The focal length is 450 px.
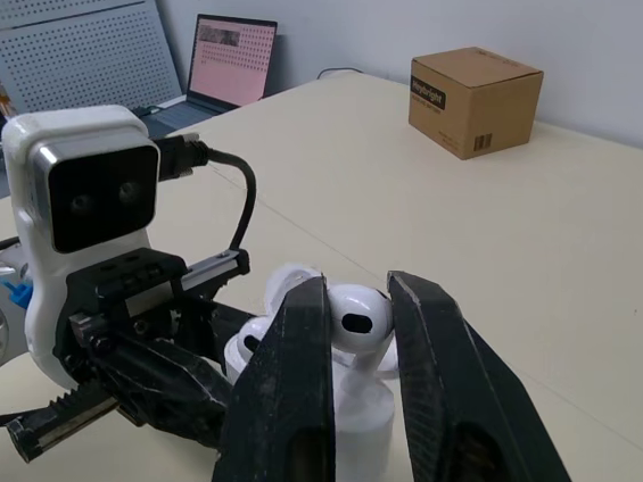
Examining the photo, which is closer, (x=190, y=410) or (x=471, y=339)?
(x=471, y=339)

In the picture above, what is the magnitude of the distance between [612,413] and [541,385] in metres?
0.04

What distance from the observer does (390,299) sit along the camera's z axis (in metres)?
0.10

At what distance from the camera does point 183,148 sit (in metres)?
0.19

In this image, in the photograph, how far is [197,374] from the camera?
0.13 m

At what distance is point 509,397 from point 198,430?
3.71 inches

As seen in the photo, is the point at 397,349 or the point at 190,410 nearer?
the point at 397,349

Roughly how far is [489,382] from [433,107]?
566 millimetres

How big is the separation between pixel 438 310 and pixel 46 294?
15.6 cm

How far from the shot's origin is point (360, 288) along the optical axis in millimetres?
98

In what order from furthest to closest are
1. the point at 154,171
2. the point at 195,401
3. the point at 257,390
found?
the point at 154,171
the point at 195,401
the point at 257,390

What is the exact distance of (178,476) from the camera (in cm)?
27.0

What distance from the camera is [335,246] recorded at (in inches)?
17.50

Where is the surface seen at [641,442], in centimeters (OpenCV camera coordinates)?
(19.9, 12.5, 26.7)

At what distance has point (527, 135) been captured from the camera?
553mm

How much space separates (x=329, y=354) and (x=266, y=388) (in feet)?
0.04

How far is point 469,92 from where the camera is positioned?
1.654 feet

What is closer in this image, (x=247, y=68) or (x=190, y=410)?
(x=190, y=410)

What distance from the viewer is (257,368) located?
0.07 m

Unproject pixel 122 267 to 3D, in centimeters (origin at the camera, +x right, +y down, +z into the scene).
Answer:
(-7.8, 1.0, 17.1)

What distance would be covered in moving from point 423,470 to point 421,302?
0.03 meters

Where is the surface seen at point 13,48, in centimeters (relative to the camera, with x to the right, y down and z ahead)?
(-82.6, -51.7, 116.7)

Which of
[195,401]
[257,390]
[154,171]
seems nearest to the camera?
[257,390]
